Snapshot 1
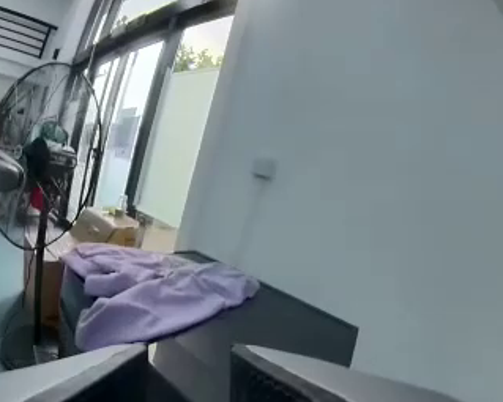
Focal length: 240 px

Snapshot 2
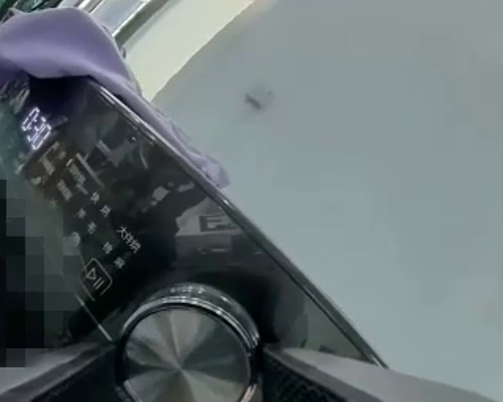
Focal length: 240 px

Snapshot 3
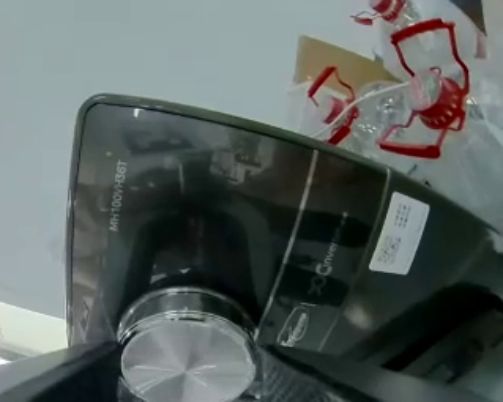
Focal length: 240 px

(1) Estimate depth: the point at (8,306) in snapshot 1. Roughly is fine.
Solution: Around 924 mm.
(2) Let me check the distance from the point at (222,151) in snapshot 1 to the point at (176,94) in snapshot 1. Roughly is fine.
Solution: Straight line: 1044 mm.
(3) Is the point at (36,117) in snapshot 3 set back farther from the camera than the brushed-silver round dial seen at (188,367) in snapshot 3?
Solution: yes
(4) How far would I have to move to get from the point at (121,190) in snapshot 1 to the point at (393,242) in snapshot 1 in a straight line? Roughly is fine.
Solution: Around 2085 mm.
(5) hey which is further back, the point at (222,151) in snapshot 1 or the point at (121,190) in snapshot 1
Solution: The point at (121,190) in snapshot 1, by depth.
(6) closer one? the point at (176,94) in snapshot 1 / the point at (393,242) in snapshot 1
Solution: The point at (393,242) in snapshot 1 is nearer the lens.
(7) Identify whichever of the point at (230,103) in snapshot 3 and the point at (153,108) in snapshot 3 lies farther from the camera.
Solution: I think the point at (230,103) in snapshot 3.
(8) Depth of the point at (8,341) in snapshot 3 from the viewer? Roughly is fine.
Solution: The camera is 1014 mm from the point at (8,341) in snapshot 3.
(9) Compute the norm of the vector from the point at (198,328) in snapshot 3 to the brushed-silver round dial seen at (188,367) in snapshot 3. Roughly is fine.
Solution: I'd say 19 mm.
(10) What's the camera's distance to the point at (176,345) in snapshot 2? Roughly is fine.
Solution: About 76 mm from the camera.
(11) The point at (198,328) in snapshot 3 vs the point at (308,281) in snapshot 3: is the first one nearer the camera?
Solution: yes
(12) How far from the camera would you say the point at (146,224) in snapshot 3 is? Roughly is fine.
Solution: 88 mm or so.
